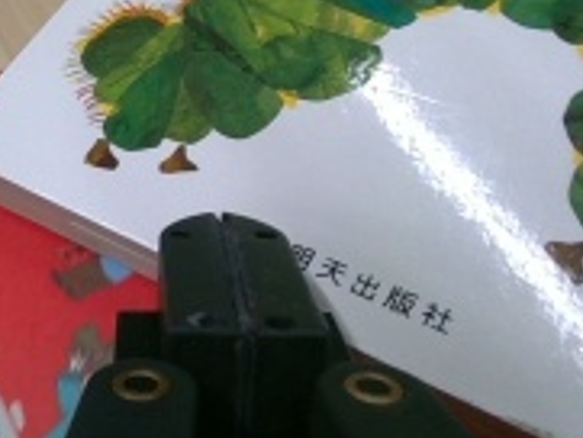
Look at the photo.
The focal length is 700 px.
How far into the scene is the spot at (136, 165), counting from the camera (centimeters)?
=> Maybe 11.2 centimeters.
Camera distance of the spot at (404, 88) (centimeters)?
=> It's about 12.0 centimeters away.
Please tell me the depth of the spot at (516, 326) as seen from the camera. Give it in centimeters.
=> Depth: 9.4 centimeters.
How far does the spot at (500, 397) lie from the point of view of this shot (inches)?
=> Approximately 3.5 inches.
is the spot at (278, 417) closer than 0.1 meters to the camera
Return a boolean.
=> True
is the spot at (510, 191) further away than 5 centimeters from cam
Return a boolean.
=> True
